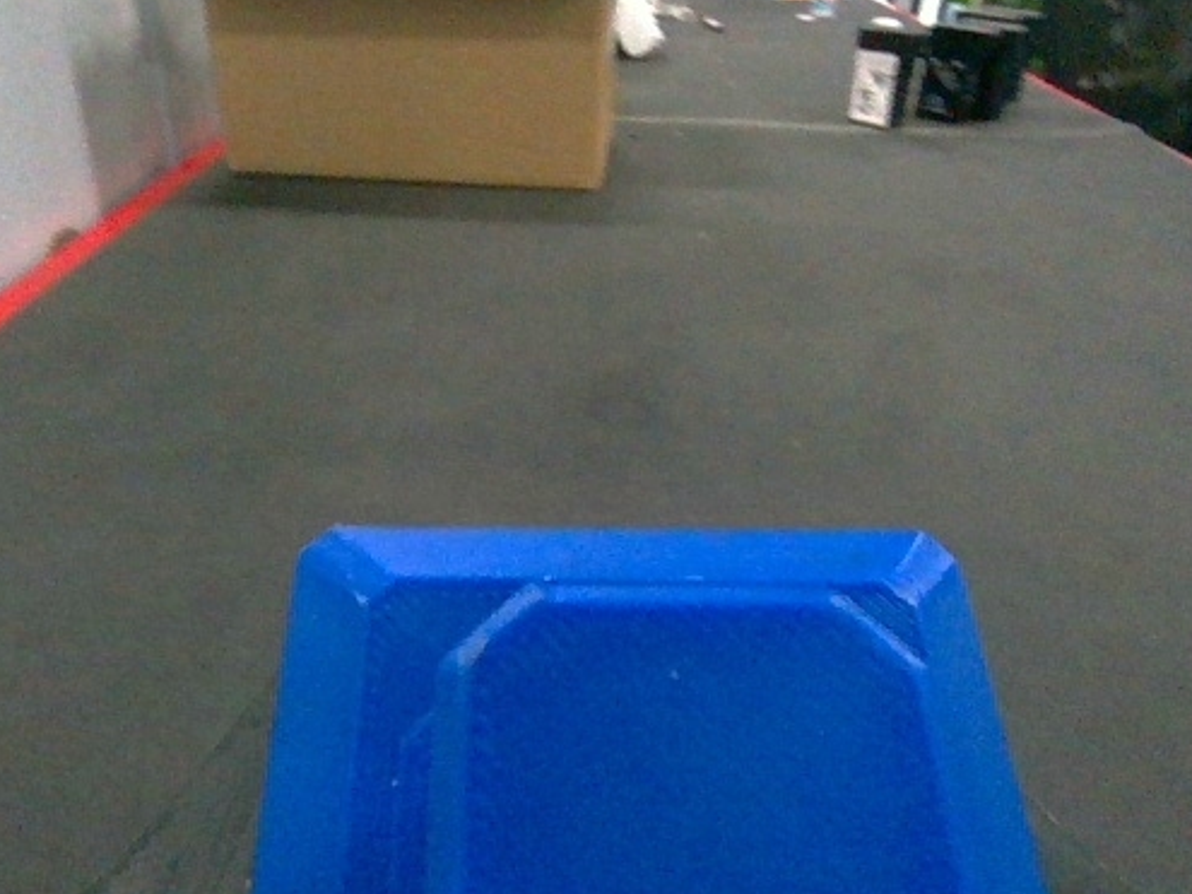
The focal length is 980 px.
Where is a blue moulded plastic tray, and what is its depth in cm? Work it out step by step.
Pixel: (682, 753)
Opposite edges: (273, 751), (1005, 751)
Apparent size = 1005 - 273 = 732 px
True size ≈ 4.9 cm
Depth = focal length * true size / apparent size = 980 * 4.9 / 732 = 6.6 cm
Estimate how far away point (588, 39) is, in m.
1.06
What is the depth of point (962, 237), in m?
1.03
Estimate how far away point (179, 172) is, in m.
1.22
